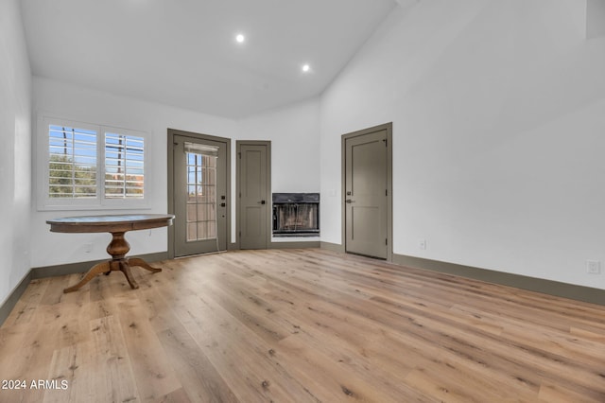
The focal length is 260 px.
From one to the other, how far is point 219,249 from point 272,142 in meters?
2.29

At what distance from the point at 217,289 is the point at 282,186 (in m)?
2.69

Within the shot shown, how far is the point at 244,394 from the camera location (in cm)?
129

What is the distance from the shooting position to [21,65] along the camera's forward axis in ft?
8.76

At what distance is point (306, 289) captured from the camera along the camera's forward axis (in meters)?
2.82

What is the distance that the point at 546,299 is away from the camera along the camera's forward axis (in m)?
2.56

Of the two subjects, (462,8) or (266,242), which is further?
(266,242)

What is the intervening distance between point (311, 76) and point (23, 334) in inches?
189

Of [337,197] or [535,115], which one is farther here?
[337,197]

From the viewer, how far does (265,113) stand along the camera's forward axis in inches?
204

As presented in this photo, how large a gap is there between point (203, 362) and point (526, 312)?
260 cm

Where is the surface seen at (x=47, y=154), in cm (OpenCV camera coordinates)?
(-320, -59, 329)

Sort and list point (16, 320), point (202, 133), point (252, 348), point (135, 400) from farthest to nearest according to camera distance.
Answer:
point (202, 133)
point (16, 320)
point (252, 348)
point (135, 400)

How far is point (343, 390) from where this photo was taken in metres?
1.32

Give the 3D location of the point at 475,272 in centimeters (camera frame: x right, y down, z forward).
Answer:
(211, 87, 318)

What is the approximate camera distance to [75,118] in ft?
11.5

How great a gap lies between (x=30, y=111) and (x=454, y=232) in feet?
17.9

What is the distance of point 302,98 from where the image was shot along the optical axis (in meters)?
5.28

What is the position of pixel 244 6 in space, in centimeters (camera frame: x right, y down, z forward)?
(-72, -241, 323)

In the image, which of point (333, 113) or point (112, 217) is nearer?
point (112, 217)

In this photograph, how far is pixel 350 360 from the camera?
157cm

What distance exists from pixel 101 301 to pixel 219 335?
5.04ft

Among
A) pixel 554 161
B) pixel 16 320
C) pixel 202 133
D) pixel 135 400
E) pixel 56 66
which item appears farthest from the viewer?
pixel 202 133
